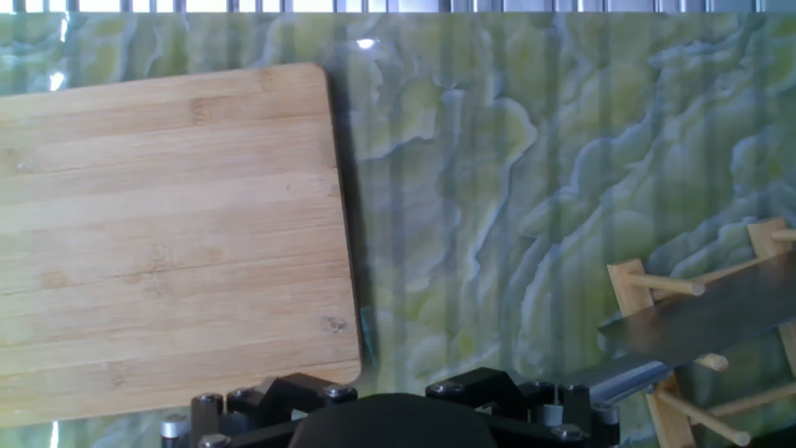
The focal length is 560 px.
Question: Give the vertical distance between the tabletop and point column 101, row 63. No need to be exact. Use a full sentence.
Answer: Point column 101, row 63 is 0 inches above the tabletop.

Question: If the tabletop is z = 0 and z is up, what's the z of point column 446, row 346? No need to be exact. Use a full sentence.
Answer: Relative to the tabletop, the height of point column 446, row 346 is 0 inches.

